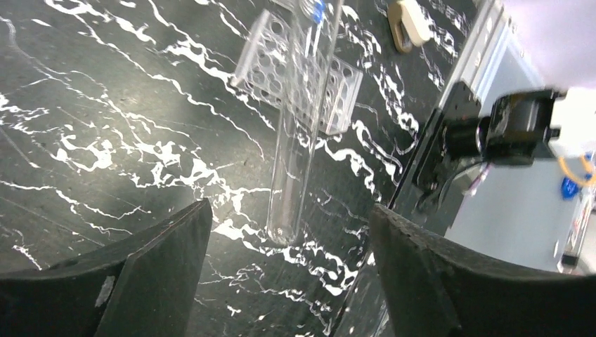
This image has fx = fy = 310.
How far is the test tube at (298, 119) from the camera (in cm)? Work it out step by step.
Real span ≈ 4.9 cm
Endpoints: (279, 117), (319, 123)
Span in the image = sqrt((319 - 279)^2 + (123 - 117)^2) = 40 px
Distance = focal length * real span / span in the image = 310 * 4.9 / 40 = 38.0 cm
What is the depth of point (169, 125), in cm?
28.9
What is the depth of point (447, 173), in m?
0.46
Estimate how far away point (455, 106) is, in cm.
48.1
